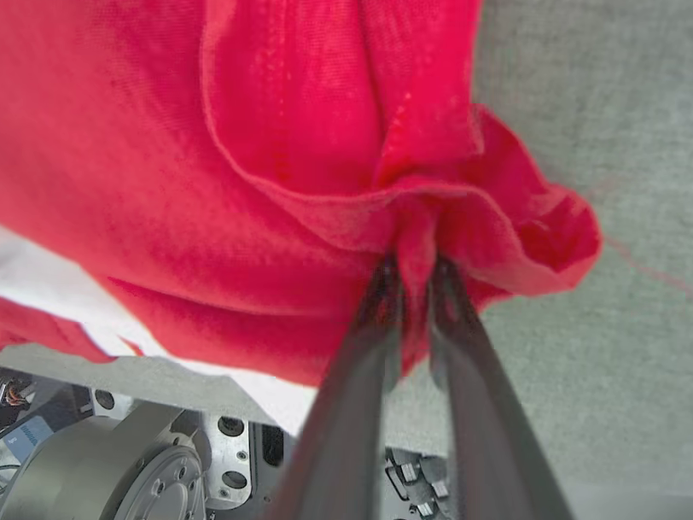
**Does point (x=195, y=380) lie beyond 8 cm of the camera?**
Yes.

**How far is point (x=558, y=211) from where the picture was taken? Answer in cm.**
Approximately 8.6 cm.

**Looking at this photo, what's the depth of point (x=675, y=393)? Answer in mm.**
Approximately 101 mm.

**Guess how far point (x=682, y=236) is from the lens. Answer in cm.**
Approximately 8.3 cm.

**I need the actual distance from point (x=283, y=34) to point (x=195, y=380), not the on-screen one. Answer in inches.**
Approximately 4.9 in.

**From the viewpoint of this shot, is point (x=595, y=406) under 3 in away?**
No.

